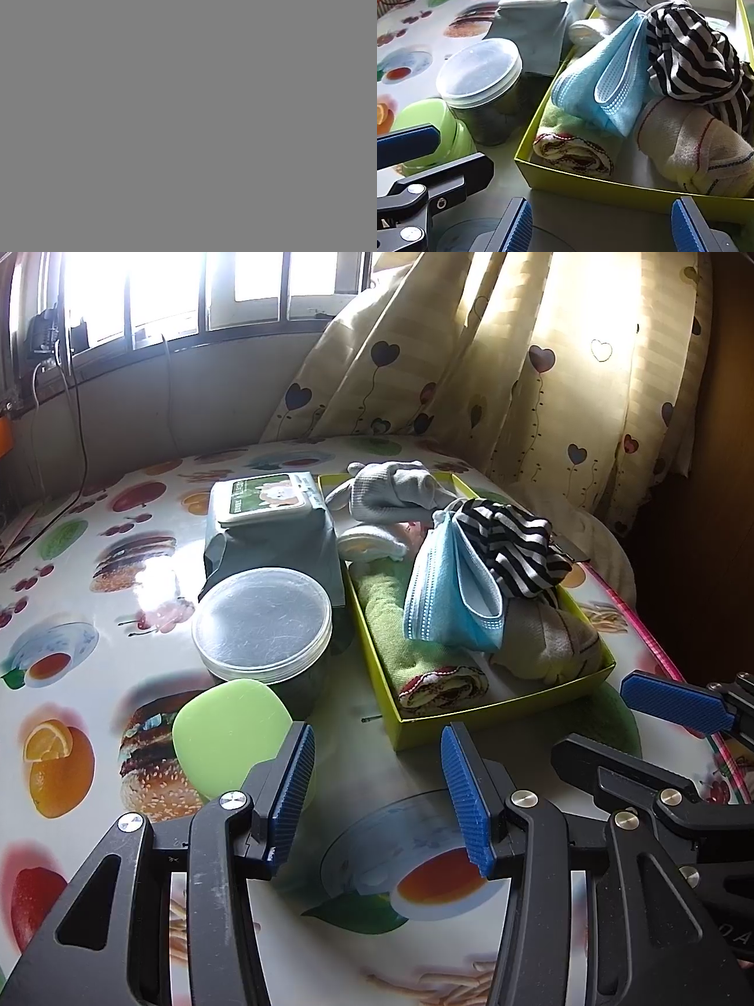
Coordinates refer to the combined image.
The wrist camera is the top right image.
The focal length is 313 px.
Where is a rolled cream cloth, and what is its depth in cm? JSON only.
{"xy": [697, 149], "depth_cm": 16.4}
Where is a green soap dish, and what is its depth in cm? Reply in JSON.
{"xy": [427, 115], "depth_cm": 19.1}
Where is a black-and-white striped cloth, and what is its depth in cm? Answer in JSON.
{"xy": [693, 57], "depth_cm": 16.5}
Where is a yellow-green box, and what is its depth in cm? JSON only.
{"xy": [631, 189], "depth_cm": 17.1}
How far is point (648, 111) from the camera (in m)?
0.190
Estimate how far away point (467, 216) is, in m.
0.204
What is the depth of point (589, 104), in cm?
18.8
